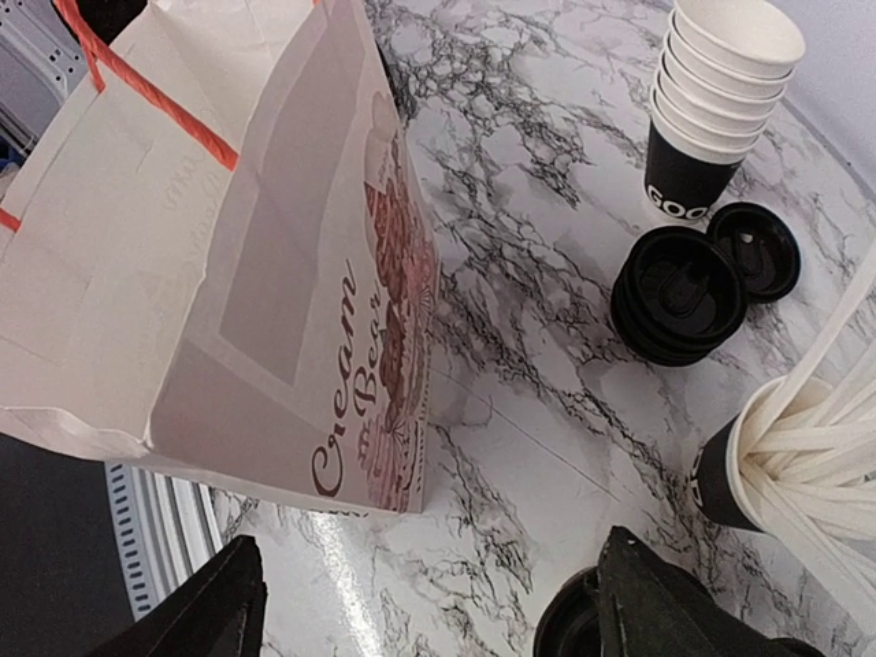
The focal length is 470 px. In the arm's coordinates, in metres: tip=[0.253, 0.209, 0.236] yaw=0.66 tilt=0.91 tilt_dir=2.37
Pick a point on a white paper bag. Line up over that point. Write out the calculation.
White paper bag: pixel (211, 325)
Spot straight below the gripper: (487, 542)
Offset right in the image: about -0.038 m
Offset up in the image: about 0.044 m
Image right, in the arm's axes = (cos(yaw), sin(yaw)) = (cos(0.66), sin(0.66)) = (0.790, 0.613)
Image up, in the arm's axes = (-sin(yaw), cos(yaw)) = (-0.613, 0.790)
Move = offset right * image right + offset up * image up = -0.038 * (0.790, 0.613) + 0.044 * (-0.613, 0.790) = (-0.057, 0.011) m
Goal = tip + move = (0.253, 0.209) + (-0.057, 0.011) = (0.196, 0.220) m
Distance to move = sqrt((-0.057)^2 + 0.011^2) = 0.058 m
Lined up before the move (within 0.02 m)? 0.058 >= 0.02, so no
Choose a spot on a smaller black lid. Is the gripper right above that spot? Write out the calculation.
Smaller black lid: pixel (746, 232)
Spot straight below the gripper: (487, 542)
Offset right in the image: about 0.245 m
Offset up in the image: about 0.225 m
Image right, in the arm's axes = (cos(yaw), sin(yaw)) = (cos(0.66), sin(0.66)) = (0.790, 0.613)
Image up, in the arm's axes = (-sin(yaw), cos(yaw)) = (-0.613, 0.790)
Move = offset right * image right + offset up * image up = 0.245 * (0.790, 0.613) + 0.225 * (-0.613, 0.790) = (0.056, 0.328) m
Goal = tip + move = (0.253, 0.209) + (0.056, 0.328) = (0.309, 0.537) m
Distance to move = sqrt(0.056^2 + 0.328^2) = 0.333 m
Lined up (within 0.02 m)? 0.333 >= 0.02, so no
